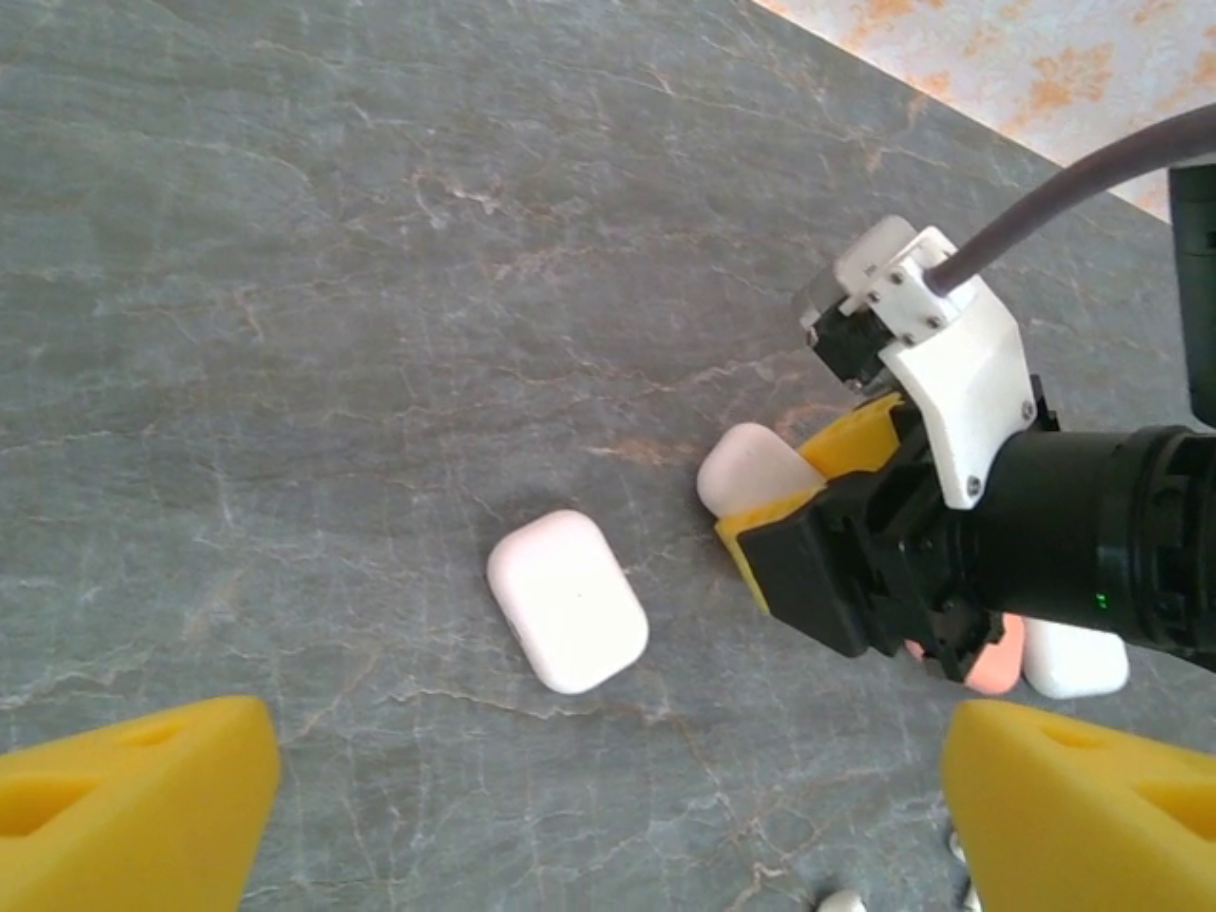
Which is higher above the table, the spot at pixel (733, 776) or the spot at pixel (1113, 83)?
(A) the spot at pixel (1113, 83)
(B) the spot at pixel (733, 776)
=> (A) the spot at pixel (1113, 83)
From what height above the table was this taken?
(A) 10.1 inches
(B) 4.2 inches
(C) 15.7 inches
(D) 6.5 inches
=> (A) 10.1 inches
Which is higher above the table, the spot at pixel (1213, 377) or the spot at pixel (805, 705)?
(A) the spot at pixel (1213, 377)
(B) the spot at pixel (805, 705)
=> (A) the spot at pixel (1213, 377)
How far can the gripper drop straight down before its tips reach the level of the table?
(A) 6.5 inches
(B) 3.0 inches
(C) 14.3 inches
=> (A) 6.5 inches
